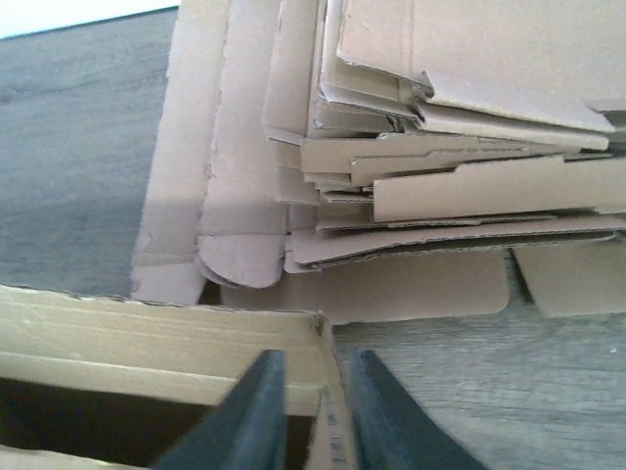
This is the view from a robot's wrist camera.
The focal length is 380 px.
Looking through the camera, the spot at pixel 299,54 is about 260 millimetres away.
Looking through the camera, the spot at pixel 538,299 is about 199 millimetres away.
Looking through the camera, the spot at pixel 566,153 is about 181 millimetres away.
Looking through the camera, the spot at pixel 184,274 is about 246 millimetres away.
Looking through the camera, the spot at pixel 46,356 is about 153 millimetres away.
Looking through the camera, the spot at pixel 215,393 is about 147 millimetres away.
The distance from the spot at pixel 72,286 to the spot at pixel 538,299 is 297 millimetres.
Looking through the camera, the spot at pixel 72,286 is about 268 millimetres away.
